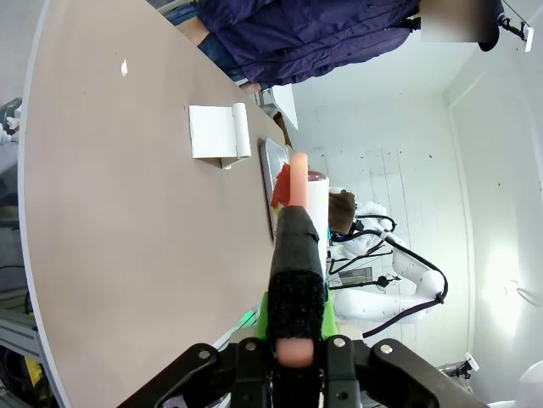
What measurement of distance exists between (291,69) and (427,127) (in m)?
3.45

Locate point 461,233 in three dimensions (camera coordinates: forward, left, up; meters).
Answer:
(3.502, -2.488, -0.323)

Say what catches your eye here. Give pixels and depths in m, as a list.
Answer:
- table (128,238): 0.352 m

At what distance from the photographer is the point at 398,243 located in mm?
1251

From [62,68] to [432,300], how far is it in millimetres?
1232

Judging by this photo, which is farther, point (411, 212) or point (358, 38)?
point (411, 212)

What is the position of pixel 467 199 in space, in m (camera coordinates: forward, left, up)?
(3.440, -2.525, 0.120)

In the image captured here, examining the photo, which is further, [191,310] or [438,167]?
[438,167]

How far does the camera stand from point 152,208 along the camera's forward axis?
1.337ft

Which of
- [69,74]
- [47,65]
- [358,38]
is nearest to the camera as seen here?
[47,65]

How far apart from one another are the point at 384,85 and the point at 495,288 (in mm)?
2782

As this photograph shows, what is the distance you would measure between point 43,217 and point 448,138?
428.8 centimetres

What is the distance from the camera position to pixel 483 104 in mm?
2563

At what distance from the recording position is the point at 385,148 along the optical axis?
12.600 ft

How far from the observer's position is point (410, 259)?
1180 mm

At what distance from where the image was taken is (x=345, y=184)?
13.184 ft

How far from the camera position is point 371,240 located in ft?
4.37

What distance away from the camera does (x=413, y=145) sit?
3.72 m
